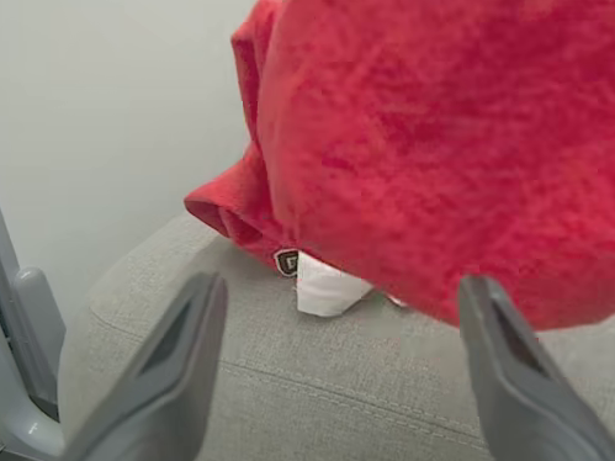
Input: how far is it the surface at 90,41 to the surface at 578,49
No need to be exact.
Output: Close to 71cm.
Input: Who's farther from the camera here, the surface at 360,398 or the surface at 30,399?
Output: Looks like the surface at 30,399.
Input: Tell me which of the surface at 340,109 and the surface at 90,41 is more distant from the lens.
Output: I think the surface at 90,41.
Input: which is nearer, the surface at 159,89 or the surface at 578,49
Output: The surface at 578,49 is the nearer one.
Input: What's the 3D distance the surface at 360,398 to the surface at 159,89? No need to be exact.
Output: 65cm
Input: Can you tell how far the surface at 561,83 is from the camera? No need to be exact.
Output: 14cm, roughly.
